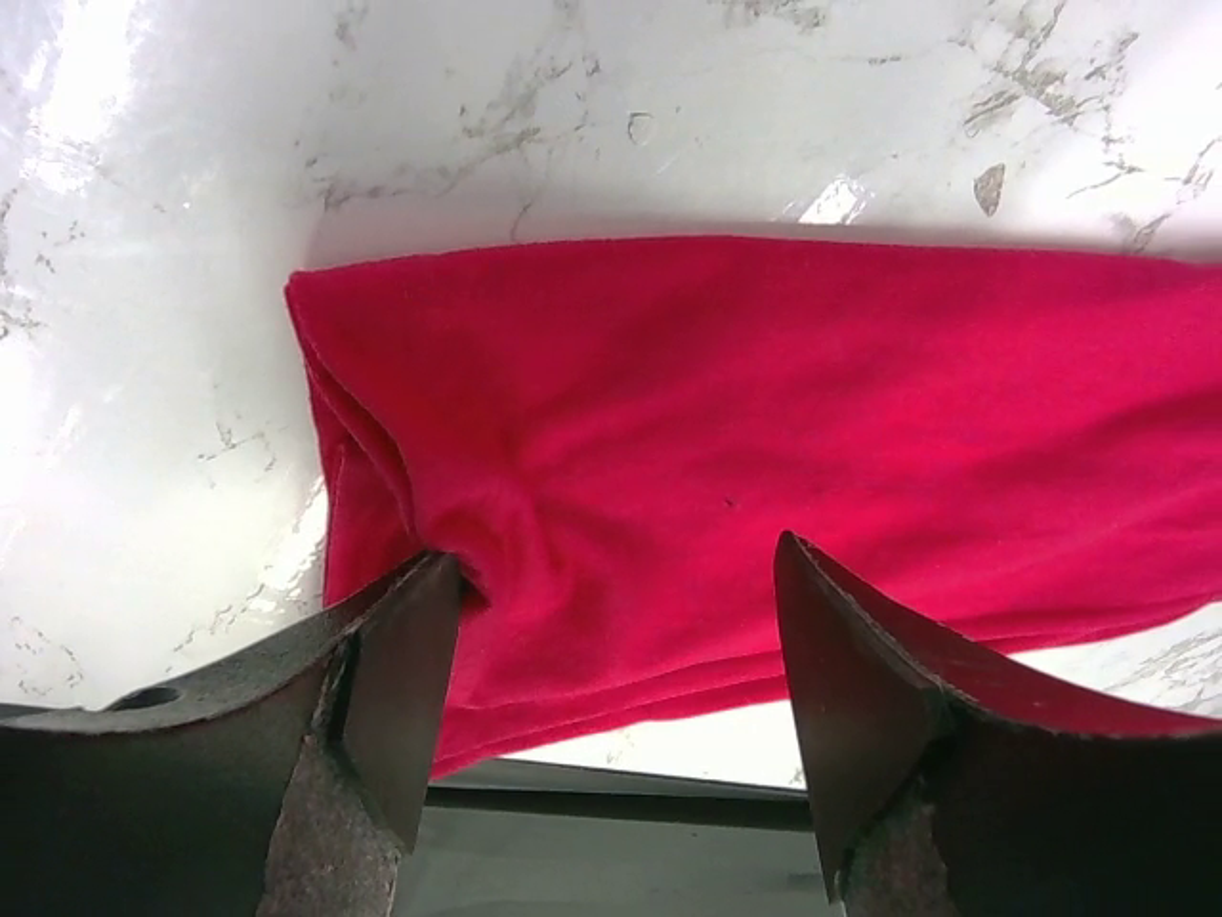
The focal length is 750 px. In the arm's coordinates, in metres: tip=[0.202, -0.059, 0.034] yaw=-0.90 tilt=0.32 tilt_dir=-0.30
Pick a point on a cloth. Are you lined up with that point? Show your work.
Cloth: at (600, 421)
Going straight down, the gripper lands at: (588, 486)
Error right in the picture ≈ 0.003 m
Error up in the picture ≈ 0.018 m
Picture right, in the arm's axes = (cos(yaw), sin(yaw)) = (cos(-0.90), sin(-0.90)) = (0.622, -0.783)
Picture up, in the arm's axes = (-sin(yaw), cos(yaw)) = (0.783, 0.622)
Move = error right × picture right + error up × picture up = 0.003 × (0.622, -0.783) + 0.018 × (0.783, 0.622) = (0.016, 0.009) m
Target = tip + move = (0.202, -0.059) + (0.016, 0.009) = (0.218, -0.050) m
Length of the move = √(0.016² + 0.009²) = 0.018 m
Lined up (within 0.02 m)? 0.018 < 0.02, so yes
